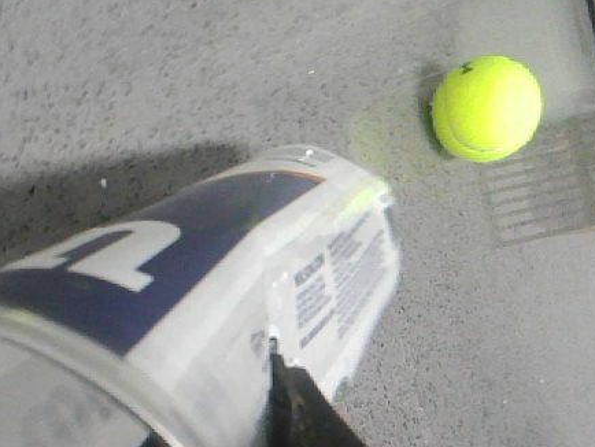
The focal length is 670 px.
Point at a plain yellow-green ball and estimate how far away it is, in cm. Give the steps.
Pixel: (488, 104)
Endpoints: (487, 55), (487, 161)
Size in the image = 161 - 55 = 106 px
Real size ≈ 6.5 cm
Distance = focal length × real size / size in the image = 670 × 6.5 / 106 = 41.1 cm
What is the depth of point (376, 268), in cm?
19.9
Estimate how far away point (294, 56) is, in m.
0.329
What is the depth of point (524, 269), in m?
0.499
